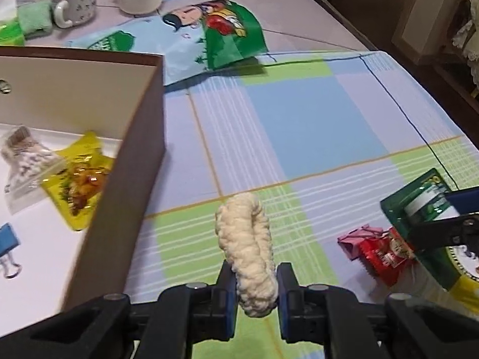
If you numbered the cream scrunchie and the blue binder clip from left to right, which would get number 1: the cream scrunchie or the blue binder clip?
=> the blue binder clip
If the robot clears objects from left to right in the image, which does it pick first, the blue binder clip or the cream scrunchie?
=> the blue binder clip
